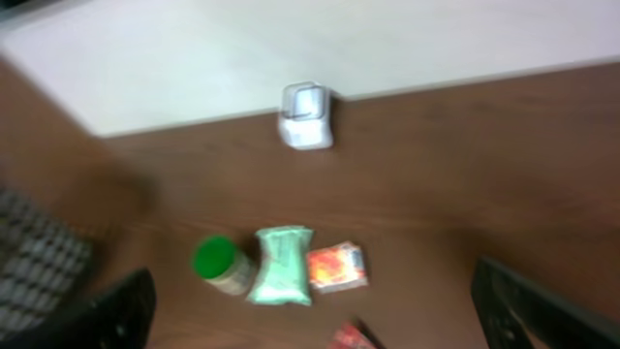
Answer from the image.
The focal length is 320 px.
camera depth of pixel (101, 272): 645 millimeters
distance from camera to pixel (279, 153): 694 millimeters
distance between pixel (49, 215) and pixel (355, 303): 576 millimeters
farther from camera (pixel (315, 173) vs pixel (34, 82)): pixel (34, 82)
